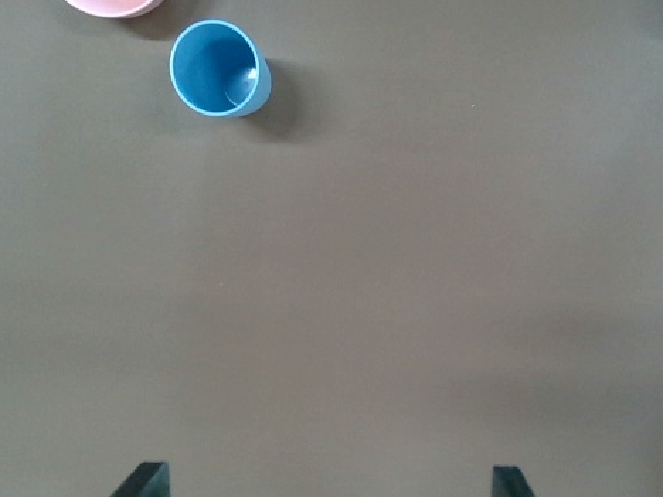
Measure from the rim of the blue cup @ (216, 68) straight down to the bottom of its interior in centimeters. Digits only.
10
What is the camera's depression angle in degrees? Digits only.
79
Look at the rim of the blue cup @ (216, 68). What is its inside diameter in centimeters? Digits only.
7
